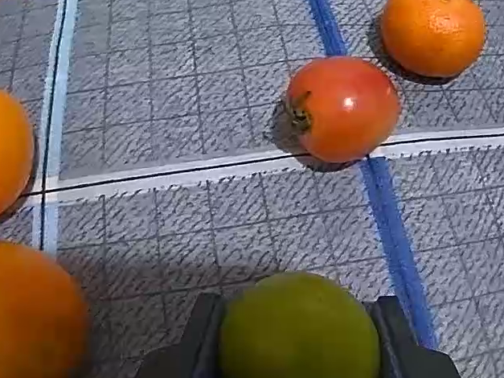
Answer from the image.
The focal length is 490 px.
Q1. Camera's view: is rightward or leftward the way to push the green fruit seen at x=300, y=349 so it ends up touching the mandarin seen at x=432, y=27?
A1. Rightward

Q2. Hit the red tomato seen at x=344, y=108 sideways toward the nearest side edge of the frame. Which way is that, right or left?
A2. Right

Q3. From the camera's view, which way should the green fruit seen at x=300, y=349 not be slid if it is meant to get closer to the mandarin seen at x=432, y=27 sideways: right or left?
A3. Left

Q4. If the photo were flipped upside down, which of the mandarin seen at x=432, y=27 or the green fruit seen at x=300, y=349 would end up nearer the bottom edge?
A4. The mandarin

